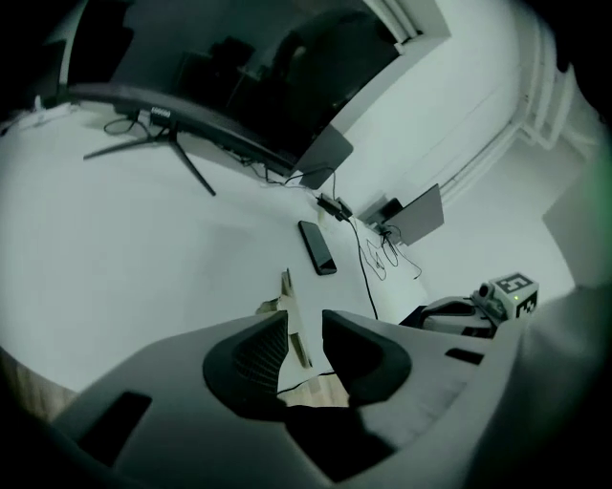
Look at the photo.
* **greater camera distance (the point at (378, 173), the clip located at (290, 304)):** The point at (378, 173).
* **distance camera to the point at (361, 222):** 87 centimeters.
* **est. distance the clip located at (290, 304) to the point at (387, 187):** 93 centimeters.
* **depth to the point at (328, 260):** 39 centimeters.
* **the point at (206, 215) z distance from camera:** 24 centimeters.
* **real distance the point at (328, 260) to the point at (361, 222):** 60 centimeters.
